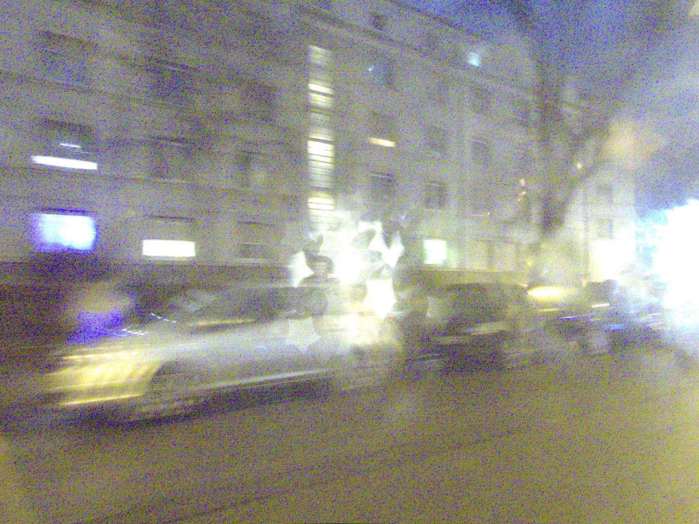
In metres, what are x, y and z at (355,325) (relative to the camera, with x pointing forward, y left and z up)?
(5.61, -0.07, -0.79)

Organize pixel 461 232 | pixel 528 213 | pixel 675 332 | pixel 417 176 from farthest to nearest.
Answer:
pixel 528 213 → pixel 461 232 → pixel 417 176 → pixel 675 332

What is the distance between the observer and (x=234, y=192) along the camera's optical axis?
60.1ft

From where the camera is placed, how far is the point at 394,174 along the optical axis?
2295 centimetres

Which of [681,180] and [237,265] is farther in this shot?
[681,180]

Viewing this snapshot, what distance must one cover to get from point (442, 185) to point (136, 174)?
16.1 metres

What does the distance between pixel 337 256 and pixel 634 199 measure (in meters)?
32.1

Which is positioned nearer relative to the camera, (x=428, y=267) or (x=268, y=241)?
(x=268, y=241)

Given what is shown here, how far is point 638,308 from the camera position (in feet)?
33.8

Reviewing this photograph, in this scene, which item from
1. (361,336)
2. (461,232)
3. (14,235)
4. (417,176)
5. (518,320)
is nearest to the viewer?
(361,336)

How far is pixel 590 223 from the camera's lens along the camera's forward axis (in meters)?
38.3

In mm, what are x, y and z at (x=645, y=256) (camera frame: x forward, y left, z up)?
(29107, -19781, 316)

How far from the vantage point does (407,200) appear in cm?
2328

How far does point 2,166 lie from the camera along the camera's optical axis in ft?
46.6

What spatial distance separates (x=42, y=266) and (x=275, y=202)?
9.57 meters

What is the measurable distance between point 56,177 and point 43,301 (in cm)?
816

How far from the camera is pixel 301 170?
2008 centimetres

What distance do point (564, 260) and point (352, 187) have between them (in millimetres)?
17752

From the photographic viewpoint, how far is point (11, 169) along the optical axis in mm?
14338

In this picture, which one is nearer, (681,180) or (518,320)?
(518,320)

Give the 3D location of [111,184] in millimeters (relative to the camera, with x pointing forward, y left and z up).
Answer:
(15866, 8840, 2783)

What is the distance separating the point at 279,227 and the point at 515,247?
16.4 metres

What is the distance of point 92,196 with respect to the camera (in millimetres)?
15546
